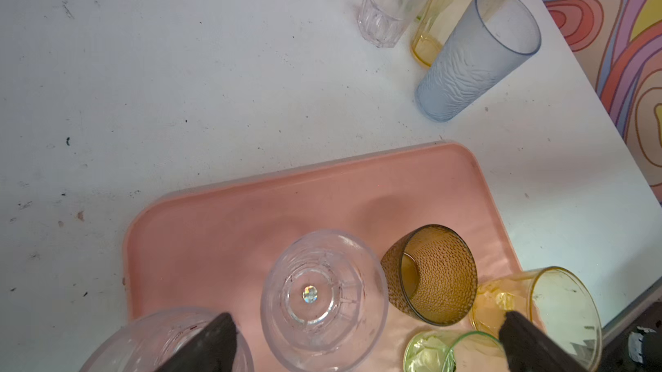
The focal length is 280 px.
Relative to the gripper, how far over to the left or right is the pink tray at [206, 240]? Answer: Measured sideways from the fingers, the position of the pink tray is 14.1 cm left.
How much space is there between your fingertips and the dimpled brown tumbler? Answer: The straight-line distance between the gripper tips and the dimpled brown tumbler is 20.2 cm.
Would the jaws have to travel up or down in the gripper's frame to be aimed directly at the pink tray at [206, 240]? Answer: In gripper coordinates, the vertical direction toward the pink tray at [206, 240] is down.
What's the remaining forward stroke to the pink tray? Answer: The pink tray lies ahead of the gripper tips, along the gripper axis, by 13.4 cm.
